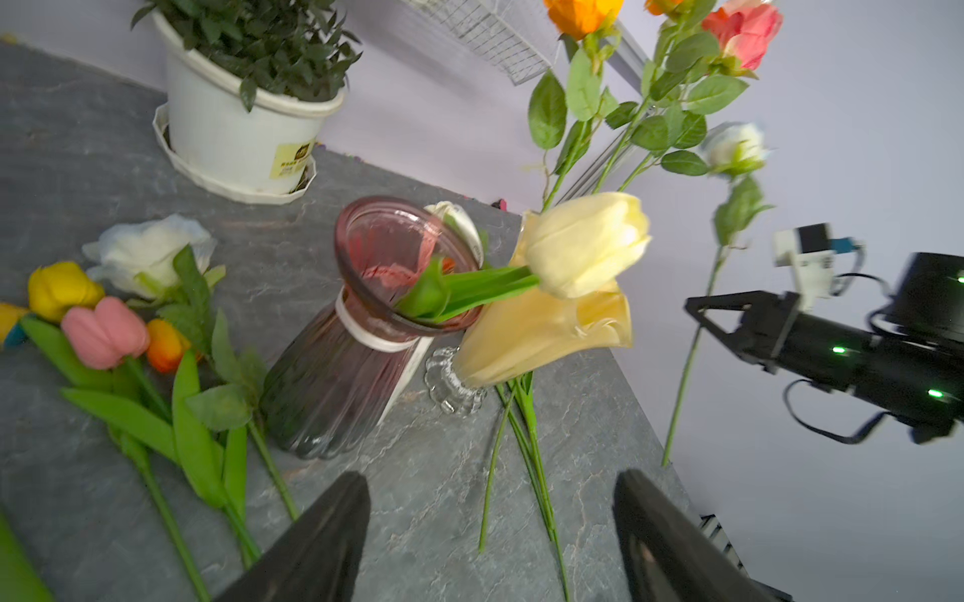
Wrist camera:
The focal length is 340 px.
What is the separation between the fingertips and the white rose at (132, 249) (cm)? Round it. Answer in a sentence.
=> The white rose at (132, 249) lies roughly 33 cm from the fingertips.
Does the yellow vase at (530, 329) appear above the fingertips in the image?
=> Yes.
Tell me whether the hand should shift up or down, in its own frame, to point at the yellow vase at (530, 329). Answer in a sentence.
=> In the gripper's frame, the vertical direction toward the yellow vase at (530, 329) is down.
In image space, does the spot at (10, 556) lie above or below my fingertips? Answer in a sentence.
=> The spot at (10, 556) appears below the fingertips in the camera image.
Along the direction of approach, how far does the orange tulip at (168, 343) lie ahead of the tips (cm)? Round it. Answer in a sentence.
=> Counting only the direction the gripper points, the orange tulip at (168, 343) is ahead of the jaw tips by 15 cm.
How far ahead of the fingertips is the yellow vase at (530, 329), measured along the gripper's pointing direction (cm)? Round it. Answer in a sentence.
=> The along-axis distance from the fingertips to the yellow vase at (530, 329) works out to 20 cm.
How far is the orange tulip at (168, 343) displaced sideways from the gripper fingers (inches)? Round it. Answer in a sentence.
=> The left-right offset of the orange tulip at (168, 343) with respect to the end effector is 10 in to the left.
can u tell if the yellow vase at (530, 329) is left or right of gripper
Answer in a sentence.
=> To line up with the yellow vase at (530, 329), the gripper must shift right.
